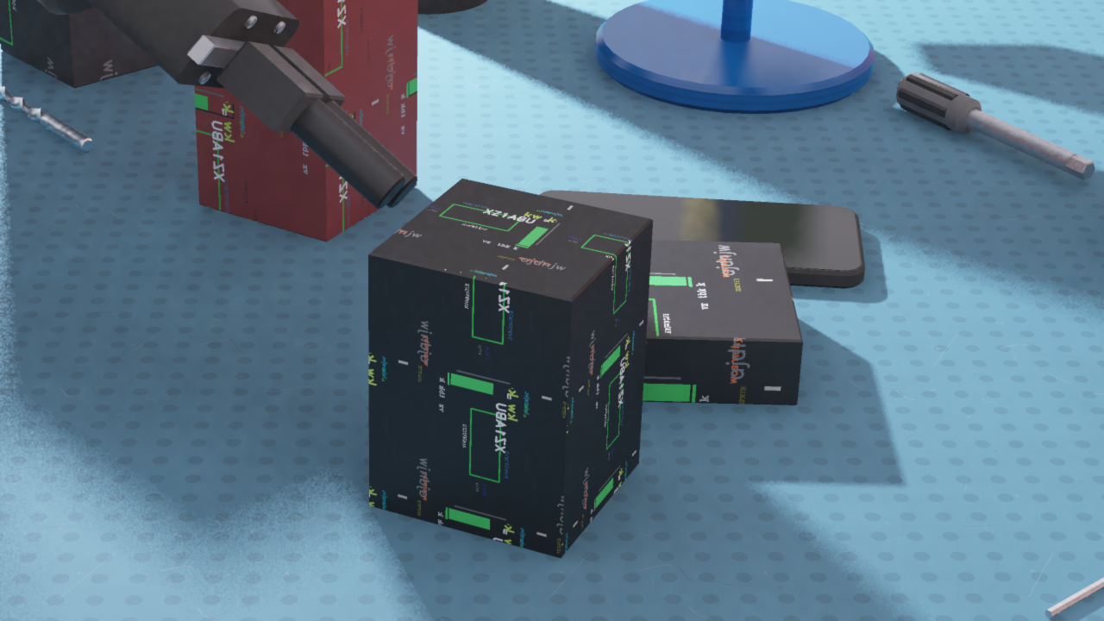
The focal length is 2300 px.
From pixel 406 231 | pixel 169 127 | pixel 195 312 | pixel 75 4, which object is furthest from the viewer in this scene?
pixel 169 127

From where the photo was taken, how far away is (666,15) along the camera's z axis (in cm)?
121.7

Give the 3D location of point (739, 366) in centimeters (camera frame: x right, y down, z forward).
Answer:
(7.1, 2.1, 86.7)

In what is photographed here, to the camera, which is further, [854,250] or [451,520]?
[854,250]

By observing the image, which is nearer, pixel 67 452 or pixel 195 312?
pixel 67 452

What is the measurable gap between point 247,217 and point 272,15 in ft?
0.68

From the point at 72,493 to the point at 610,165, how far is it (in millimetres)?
359

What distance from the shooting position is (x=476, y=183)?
0.81 metres

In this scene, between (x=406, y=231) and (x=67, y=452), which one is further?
(x=67, y=452)

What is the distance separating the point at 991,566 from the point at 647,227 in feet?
0.54

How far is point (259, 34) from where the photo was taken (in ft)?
2.67

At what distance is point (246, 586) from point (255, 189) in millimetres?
282

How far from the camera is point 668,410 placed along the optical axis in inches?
34.21

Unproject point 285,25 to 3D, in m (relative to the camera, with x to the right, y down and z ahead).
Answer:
(-0.096, -0.103, 0.828)

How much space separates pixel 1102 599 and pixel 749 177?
0.35m

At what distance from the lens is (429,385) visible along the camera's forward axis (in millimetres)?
769

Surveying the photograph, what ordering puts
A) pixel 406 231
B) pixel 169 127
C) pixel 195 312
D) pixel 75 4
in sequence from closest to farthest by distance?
pixel 406 231 < pixel 75 4 < pixel 195 312 < pixel 169 127

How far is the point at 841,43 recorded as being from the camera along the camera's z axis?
46.78 inches

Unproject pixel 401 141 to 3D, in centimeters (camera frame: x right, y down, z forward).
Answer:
(-6.7, -7.5, 102.2)

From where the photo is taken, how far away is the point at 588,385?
76.3 cm

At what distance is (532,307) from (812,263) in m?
0.26

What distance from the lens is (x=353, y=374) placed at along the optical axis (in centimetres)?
88.6

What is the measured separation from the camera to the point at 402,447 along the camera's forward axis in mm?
784
